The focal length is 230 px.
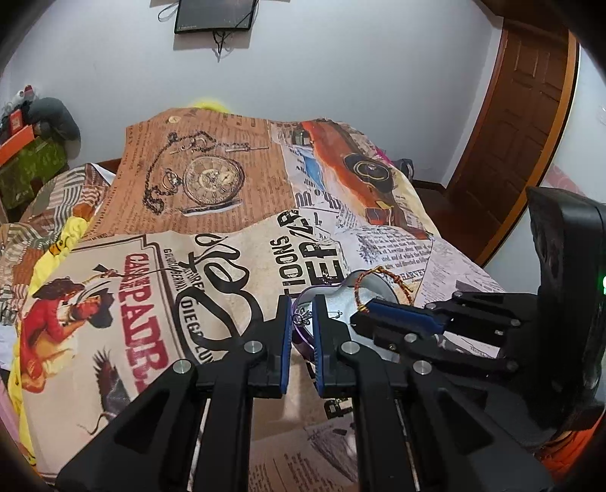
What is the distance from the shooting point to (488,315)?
0.350ft

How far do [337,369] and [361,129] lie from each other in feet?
5.286

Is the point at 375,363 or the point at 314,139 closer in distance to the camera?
the point at 375,363

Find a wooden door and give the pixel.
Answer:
(522, 125)

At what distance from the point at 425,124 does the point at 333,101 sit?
0.800 m

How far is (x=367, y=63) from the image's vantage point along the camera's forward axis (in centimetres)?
105.9

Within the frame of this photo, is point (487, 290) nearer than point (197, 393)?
No

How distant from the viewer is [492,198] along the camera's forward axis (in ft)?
4.586

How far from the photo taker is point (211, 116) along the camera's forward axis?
0.549 m

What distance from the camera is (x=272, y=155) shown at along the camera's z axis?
1.629ft

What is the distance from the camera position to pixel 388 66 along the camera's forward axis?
1085 millimetres

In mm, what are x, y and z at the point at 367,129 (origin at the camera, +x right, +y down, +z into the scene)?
(440, -784, 1414)

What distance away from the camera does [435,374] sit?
0.060 meters

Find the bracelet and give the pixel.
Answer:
[379,269]

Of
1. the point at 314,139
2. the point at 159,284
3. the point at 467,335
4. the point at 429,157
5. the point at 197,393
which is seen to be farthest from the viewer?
the point at 429,157

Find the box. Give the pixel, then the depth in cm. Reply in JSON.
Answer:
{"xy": [343, 290], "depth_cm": 20.9}

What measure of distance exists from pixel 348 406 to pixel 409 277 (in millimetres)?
174

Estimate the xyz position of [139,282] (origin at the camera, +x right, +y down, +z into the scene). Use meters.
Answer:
(-0.174, 0.041, 0.201)

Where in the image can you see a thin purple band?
(305, 342)

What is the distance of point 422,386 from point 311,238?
0.766 ft

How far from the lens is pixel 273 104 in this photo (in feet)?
3.795
